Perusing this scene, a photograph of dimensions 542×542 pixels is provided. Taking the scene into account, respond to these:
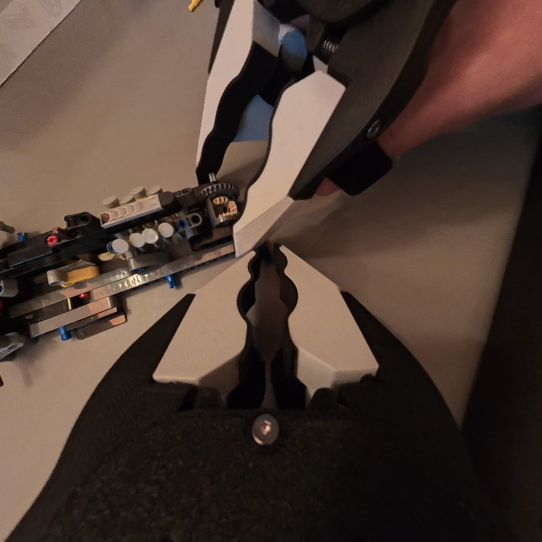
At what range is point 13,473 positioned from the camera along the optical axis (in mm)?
129

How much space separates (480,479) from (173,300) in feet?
0.615

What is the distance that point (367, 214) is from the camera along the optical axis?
0.523ft

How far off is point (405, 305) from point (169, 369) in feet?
0.450

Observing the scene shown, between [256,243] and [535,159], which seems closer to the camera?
[256,243]

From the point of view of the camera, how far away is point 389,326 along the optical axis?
140mm

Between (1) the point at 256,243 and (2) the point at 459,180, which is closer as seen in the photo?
(1) the point at 256,243

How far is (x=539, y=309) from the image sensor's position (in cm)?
12.2

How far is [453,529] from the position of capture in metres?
0.038

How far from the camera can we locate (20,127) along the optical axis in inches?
7.69

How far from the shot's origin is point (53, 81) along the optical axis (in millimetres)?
207

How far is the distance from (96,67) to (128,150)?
0.339 feet

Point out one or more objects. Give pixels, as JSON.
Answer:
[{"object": "blue pin", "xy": [264, 253]}]

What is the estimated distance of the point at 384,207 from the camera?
160 millimetres

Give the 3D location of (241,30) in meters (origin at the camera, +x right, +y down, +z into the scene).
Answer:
(-0.013, -0.105, 0.099)

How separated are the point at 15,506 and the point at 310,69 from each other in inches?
11.17

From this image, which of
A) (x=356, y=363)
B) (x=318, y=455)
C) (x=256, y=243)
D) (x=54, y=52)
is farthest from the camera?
(x=54, y=52)

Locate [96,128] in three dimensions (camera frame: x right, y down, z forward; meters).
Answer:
(-0.146, -0.120, 0.191)
